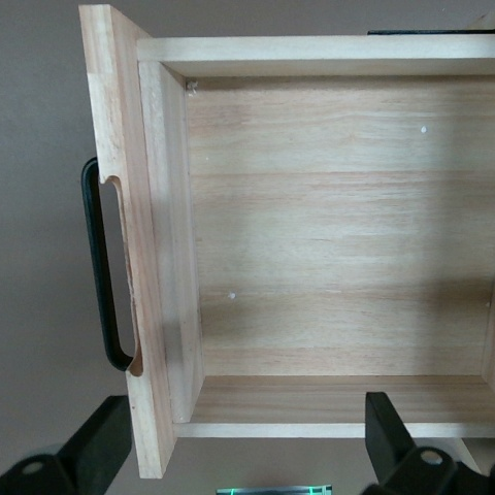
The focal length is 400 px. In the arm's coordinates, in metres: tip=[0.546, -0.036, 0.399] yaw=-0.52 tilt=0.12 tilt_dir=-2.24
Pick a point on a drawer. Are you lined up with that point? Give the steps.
Drawer: at (345, 228)
Going straight down, the gripper lands at: (263, 253)
Error right in the picture ≈ 0.070 m
Error up in the picture ≈ 0.021 m
Picture right, in the arm's axes = (cos(yaw), sin(yaw)) = (cos(-0.52), sin(-0.52)) = (0.868, -0.497)
Picture up, in the arm's axes = (-sin(yaw), cos(yaw)) = (0.497, 0.868)
Move = error right · picture right + error up · picture up = 0.070 · (0.868, -0.497) + 0.021 · (0.497, 0.868) = (0.071, -0.017) m
Goal = tip + move = (0.546, -0.036) + (0.071, -0.017) = (0.617, -0.053) m
Distance to move = √(0.071² + (-0.017)²) = 0.073 m
Lined up (within 0.02 m)? 0.073 ≥ 0.02, so no
